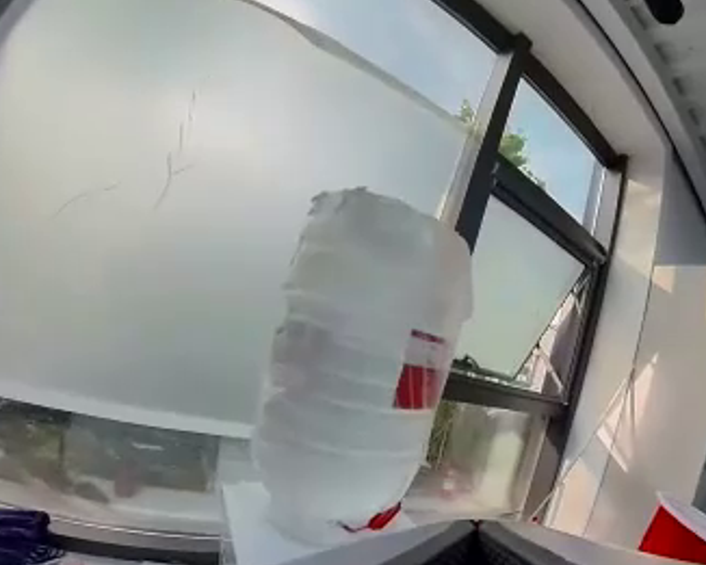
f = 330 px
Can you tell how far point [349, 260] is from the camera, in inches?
15.6 inches
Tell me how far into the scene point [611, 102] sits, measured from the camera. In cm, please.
125.2 centimeters
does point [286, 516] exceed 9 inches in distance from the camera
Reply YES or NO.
YES
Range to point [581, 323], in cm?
132.3 centimeters
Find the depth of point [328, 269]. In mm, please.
402 millimeters
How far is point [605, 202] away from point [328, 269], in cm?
182.6 centimeters
